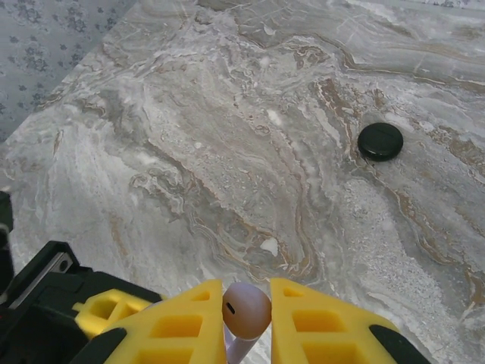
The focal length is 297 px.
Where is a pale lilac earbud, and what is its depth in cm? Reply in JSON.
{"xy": [246, 309], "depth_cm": 8.3}
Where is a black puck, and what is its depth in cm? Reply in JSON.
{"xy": [380, 141], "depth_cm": 33.8}
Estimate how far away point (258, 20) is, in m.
0.510
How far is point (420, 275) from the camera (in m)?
0.287
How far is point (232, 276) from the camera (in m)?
0.331
